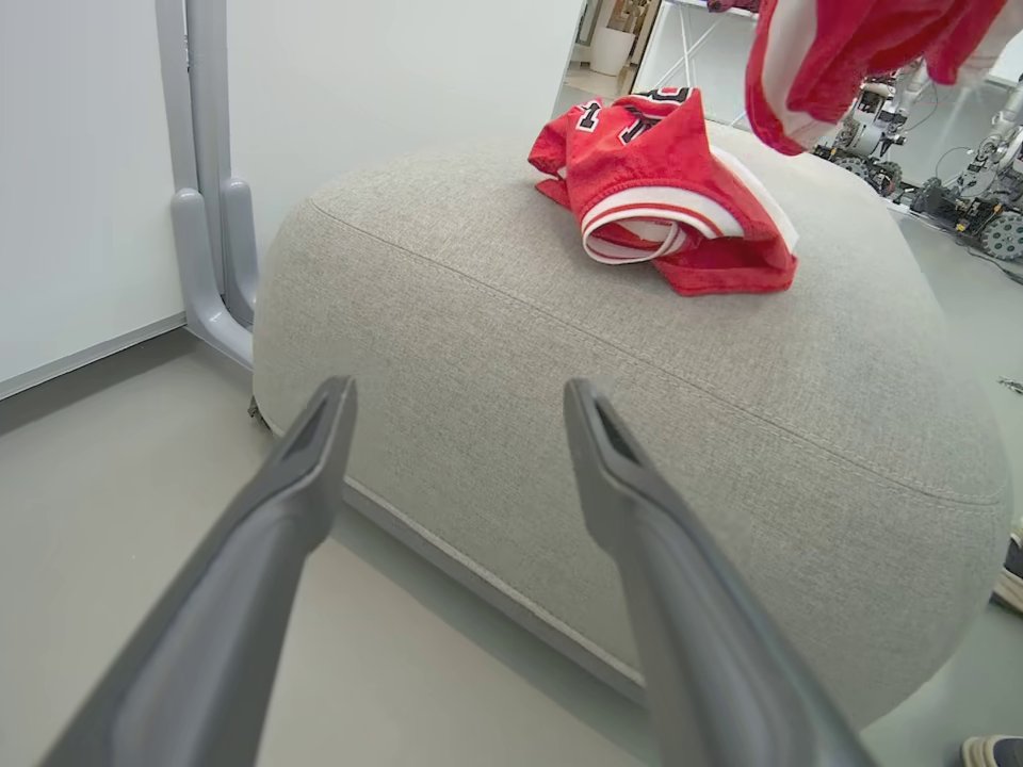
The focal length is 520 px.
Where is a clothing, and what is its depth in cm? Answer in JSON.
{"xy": [668, 204], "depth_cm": 29.9}
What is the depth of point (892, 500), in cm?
26.6
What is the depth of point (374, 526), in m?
0.561
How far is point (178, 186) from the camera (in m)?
0.589
